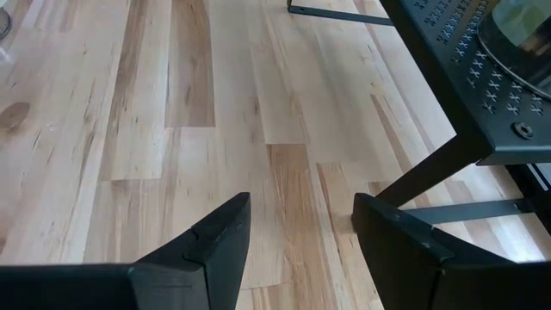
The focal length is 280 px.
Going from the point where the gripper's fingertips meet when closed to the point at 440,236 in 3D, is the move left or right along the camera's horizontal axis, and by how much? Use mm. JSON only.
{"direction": "right", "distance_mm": 30}

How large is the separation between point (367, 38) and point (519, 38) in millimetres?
276

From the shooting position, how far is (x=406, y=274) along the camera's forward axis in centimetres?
7.0

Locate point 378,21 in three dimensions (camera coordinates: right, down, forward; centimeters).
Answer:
(15.3, -20.6, 42.2)

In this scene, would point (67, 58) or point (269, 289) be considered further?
point (67, 58)

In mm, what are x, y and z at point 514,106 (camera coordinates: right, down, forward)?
(115, -24, 134)

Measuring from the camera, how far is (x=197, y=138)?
245mm

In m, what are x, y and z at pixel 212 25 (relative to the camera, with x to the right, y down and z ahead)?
(-0.080, -0.157, 0.330)

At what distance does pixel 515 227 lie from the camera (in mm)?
272

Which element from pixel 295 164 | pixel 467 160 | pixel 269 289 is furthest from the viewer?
pixel 295 164

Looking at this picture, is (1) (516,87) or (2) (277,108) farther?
(2) (277,108)

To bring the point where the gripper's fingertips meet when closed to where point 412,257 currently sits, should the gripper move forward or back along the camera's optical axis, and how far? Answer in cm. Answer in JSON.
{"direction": "back", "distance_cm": 4.2}

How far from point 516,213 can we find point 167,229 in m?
0.336

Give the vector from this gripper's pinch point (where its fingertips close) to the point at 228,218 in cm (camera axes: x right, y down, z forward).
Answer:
(-2.5, -0.1, -3.0)

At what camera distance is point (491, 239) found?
25.8 cm

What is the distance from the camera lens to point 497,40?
15.0cm

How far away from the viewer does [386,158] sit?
0.928 feet

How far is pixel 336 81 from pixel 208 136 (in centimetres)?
16.9

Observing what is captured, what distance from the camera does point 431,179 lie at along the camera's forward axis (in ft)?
0.489

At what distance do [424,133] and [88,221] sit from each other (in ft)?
1.090

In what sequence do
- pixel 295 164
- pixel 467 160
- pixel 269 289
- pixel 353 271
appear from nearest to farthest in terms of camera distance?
pixel 467 160, pixel 269 289, pixel 353 271, pixel 295 164

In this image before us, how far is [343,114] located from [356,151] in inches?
1.87

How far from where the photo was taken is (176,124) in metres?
0.247

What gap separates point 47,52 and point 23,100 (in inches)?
2.37

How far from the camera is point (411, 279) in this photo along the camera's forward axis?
68 millimetres

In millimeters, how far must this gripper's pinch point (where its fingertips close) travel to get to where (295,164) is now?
145

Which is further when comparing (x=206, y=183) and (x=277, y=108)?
(x=277, y=108)
